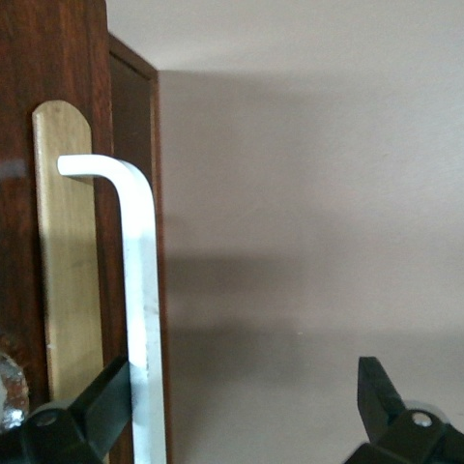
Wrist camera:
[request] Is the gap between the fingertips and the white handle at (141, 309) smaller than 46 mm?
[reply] no
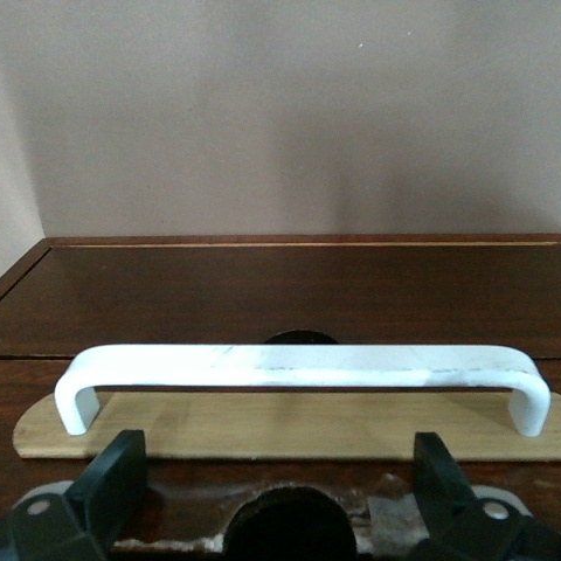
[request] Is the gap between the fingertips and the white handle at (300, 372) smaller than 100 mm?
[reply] yes
